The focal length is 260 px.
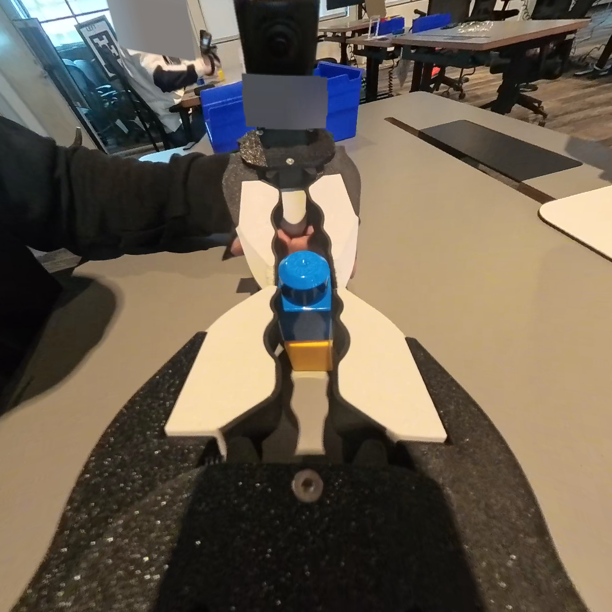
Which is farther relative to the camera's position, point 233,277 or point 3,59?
point 3,59

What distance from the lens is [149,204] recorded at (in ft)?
1.007

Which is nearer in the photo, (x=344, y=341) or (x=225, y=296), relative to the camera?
(x=344, y=341)

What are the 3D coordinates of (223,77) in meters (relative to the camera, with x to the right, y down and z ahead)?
(-0.539, -1.491, 1.679)

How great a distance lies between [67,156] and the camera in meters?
0.295

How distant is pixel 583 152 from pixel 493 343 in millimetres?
387

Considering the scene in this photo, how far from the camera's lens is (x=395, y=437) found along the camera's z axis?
61mm

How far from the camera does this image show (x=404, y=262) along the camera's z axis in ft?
0.879

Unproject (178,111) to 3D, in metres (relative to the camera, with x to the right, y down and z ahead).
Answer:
(-0.826, -1.260, 1.665)

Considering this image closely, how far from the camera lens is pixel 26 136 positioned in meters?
0.273

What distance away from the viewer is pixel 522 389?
0.173 m

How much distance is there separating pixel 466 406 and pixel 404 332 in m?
0.151

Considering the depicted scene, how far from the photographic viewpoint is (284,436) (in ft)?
0.569

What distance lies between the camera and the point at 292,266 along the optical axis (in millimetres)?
132

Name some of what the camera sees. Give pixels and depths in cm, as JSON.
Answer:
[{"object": "white mat", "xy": [583, 222], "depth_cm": 26.4}, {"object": "black mat", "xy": [496, 149], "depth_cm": 40.6}]

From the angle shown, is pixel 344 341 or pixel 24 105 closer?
pixel 344 341

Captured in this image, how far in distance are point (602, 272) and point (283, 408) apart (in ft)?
0.980

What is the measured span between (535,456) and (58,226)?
48.7cm
